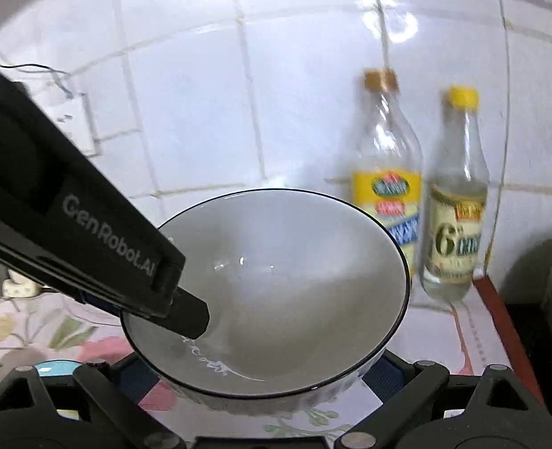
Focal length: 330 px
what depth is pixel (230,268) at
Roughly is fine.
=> About 17 cm from the camera.
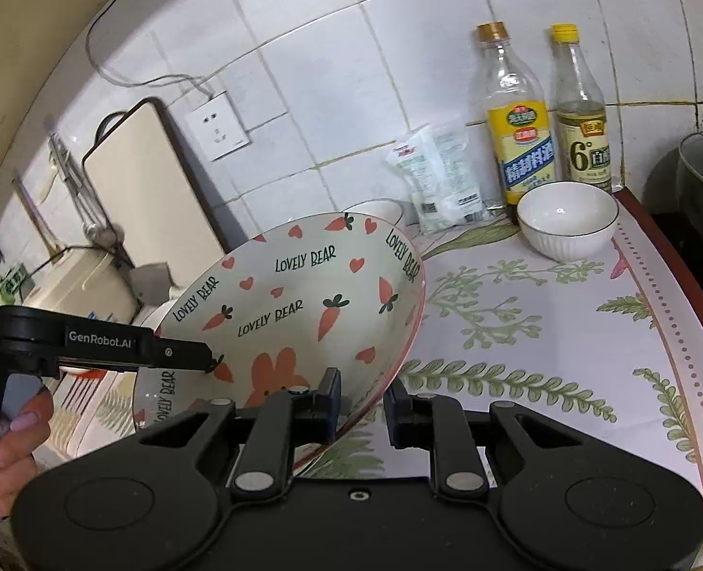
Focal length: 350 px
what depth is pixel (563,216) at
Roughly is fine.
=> About 37 cm from the camera.
